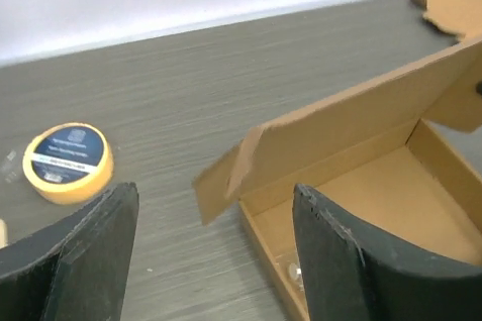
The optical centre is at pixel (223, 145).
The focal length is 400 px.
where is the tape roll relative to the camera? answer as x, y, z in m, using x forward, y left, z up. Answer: (0.502, 0.197, -0.020)
